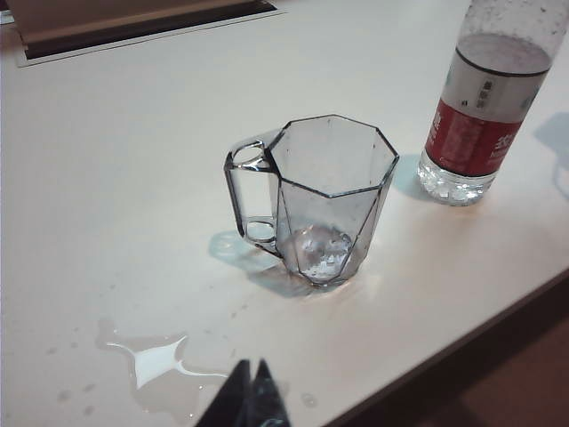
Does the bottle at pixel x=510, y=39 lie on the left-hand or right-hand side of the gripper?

Right.

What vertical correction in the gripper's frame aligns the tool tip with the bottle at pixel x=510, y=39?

51 millimetres up.

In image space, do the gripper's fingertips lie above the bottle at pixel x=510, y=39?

No.

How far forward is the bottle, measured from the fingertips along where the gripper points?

224 millimetres forward.

